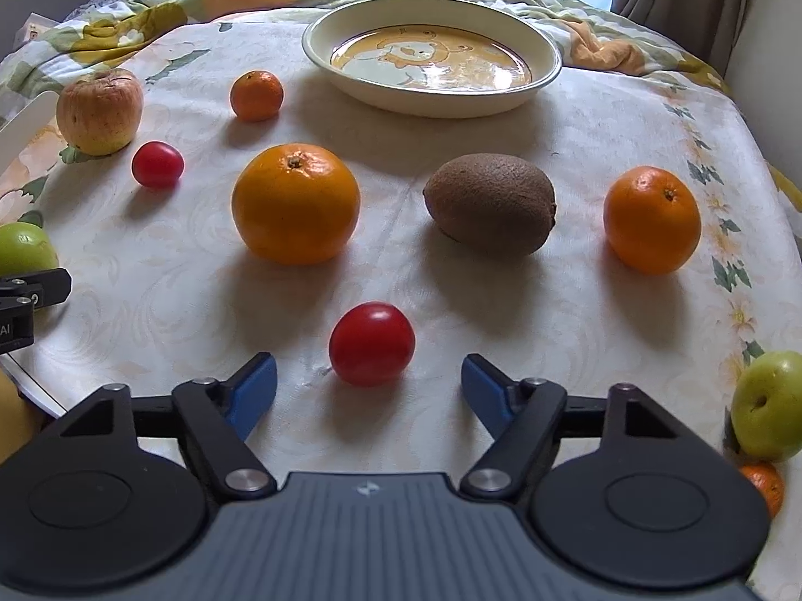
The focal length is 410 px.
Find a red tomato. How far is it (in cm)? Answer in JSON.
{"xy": [374, 341], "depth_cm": 14.2}
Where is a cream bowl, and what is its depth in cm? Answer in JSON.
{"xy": [355, 19], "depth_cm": 31.9}
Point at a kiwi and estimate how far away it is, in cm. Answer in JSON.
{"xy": [494, 203], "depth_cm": 16.8}
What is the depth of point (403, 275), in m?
0.186
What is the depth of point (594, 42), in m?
0.688
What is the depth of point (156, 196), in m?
0.225
